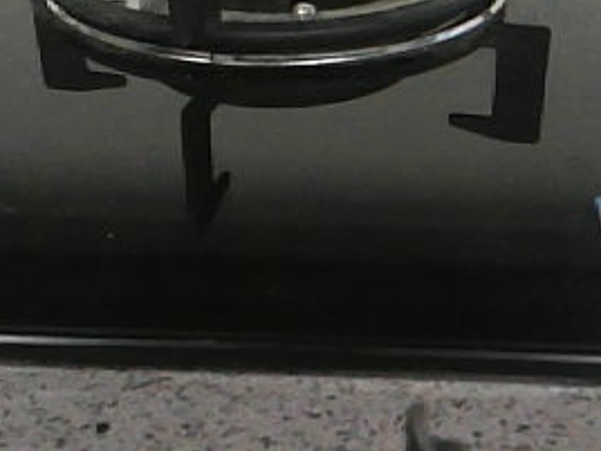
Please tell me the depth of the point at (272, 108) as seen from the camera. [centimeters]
Around 34 centimeters.
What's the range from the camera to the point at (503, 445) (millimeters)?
Around 210 millimeters.
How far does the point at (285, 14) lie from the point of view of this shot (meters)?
Around 0.38 meters.
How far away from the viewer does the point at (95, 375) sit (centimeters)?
Around 23 centimeters.
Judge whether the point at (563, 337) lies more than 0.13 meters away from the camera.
Yes.
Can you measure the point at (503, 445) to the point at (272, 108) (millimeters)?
Around 155 millimeters.
